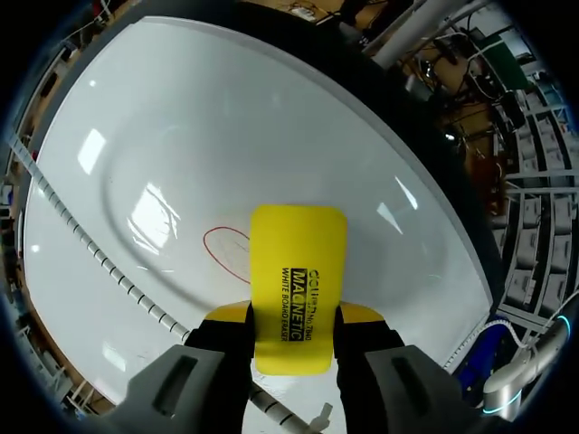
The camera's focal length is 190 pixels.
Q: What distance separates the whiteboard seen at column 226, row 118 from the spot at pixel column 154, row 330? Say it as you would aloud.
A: Eighteen centimetres
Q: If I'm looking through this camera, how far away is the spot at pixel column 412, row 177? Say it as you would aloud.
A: Fourteen centimetres
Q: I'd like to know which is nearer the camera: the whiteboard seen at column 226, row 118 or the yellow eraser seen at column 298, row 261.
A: The yellow eraser
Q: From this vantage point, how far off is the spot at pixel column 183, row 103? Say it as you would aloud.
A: Eleven centimetres
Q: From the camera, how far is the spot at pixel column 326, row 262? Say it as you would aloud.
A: Nine centimetres
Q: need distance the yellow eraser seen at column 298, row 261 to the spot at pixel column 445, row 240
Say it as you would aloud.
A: Seventeen centimetres
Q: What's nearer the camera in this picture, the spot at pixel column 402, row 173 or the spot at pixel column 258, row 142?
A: The spot at pixel column 258, row 142
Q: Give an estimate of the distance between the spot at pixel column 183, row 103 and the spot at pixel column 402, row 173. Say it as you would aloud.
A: Nineteen centimetres
